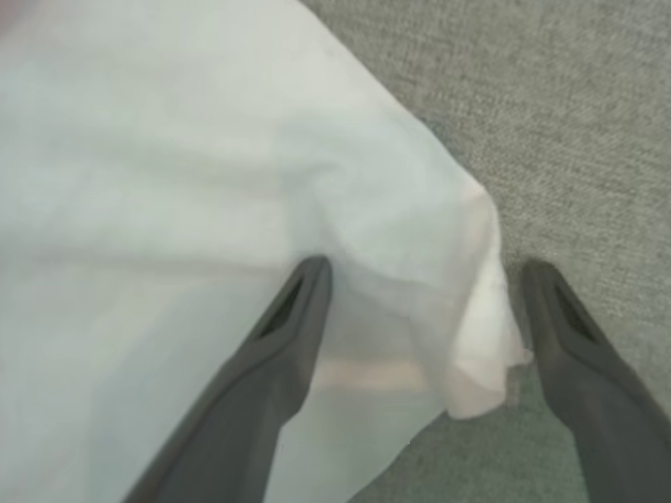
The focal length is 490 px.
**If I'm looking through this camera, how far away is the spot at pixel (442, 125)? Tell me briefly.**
The distance from the camera to the spot at pixel (442, 125) is 9.0cm.

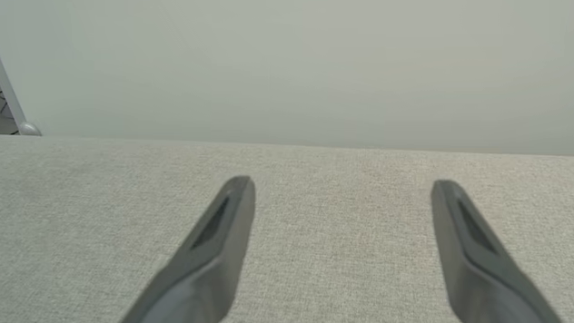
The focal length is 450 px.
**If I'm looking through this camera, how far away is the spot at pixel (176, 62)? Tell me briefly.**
The distance from the camera to the spot at pixel (176, 62) is 71.2cm.

